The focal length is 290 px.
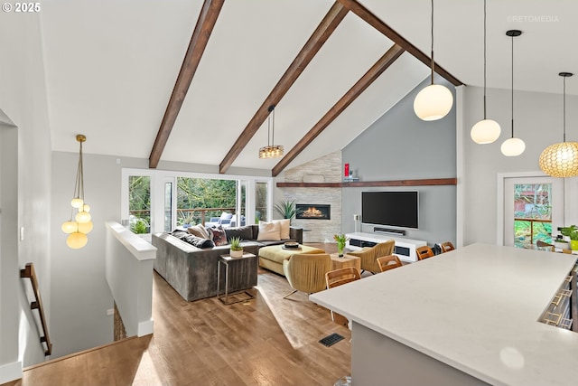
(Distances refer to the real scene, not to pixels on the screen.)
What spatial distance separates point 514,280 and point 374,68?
181 inches

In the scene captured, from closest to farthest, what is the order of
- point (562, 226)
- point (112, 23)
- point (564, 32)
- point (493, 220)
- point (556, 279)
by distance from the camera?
point (556, 279), point (564, 32), point (112, 23), point (562, 226), point (493, 220)

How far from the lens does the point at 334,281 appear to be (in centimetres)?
237

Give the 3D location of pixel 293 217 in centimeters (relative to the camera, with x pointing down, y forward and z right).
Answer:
(72, 852, 15)

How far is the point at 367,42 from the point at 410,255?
435 centimetres

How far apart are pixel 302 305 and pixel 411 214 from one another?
3.90 m

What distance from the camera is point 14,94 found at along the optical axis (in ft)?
7.13

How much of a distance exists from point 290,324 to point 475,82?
5.10 m

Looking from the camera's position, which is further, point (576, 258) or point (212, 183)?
point (212, 183)

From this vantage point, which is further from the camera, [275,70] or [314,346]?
[275,70]

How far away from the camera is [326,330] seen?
3246 mm

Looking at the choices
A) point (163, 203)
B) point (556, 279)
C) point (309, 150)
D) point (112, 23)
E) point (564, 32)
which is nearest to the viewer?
point (556, 279)

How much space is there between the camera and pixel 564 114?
177 inches

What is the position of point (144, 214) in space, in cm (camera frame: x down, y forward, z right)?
(47, 625, -311)

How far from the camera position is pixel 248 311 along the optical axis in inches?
148

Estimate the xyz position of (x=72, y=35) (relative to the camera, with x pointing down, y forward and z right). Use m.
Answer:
(-1.88, 3.46, -2.59)

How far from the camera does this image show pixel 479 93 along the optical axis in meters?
5.60

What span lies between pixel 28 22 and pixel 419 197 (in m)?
6.85

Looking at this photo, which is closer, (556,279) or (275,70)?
(556,279)

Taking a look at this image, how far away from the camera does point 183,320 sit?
11.4 ft

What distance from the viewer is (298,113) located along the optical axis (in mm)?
6129

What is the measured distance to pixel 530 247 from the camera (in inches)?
148

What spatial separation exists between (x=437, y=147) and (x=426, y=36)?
11.0 feet
